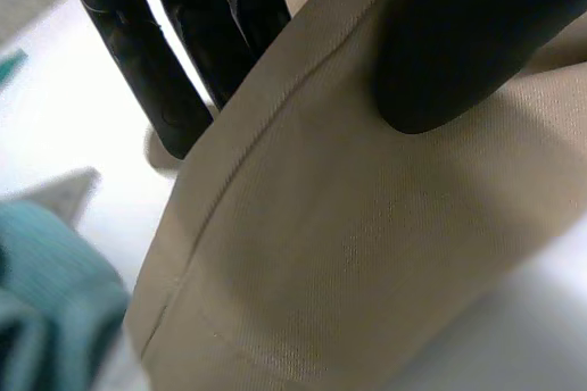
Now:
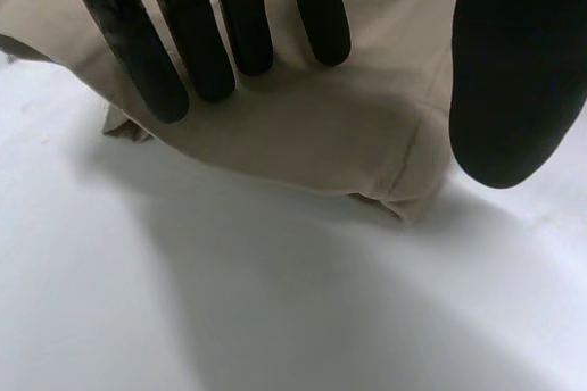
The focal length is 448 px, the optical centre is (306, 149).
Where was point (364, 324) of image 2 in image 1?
out of view
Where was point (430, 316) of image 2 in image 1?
out of view
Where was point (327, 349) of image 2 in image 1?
out of view
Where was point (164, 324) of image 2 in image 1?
out of view
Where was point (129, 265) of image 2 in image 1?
out of view
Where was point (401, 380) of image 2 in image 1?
out of view
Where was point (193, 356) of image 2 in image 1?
out of view
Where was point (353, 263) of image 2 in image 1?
out of view
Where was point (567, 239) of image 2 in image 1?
out of view
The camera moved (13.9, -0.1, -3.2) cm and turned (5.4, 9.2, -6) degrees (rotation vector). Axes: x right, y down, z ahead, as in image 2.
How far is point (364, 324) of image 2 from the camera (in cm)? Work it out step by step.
Match in image 1: out of view, so can't triangulate
Estimated depth ~ 13.5 cm
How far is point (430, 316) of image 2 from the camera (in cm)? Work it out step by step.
Match in image 1: out of view, so can't triangulate
Estimated depth ~ 13.5 cm
